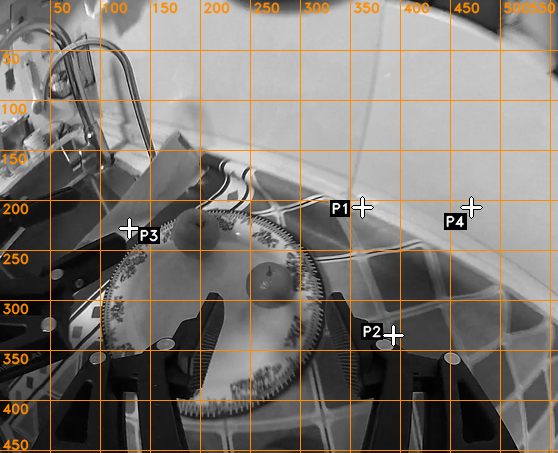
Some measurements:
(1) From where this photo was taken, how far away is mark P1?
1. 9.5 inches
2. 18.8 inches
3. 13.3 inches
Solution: 1. 9.5 inches
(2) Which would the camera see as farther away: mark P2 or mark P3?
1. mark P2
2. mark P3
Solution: 2. mark P3
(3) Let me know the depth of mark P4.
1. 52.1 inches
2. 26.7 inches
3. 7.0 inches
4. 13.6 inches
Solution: 3. 7.0 inches
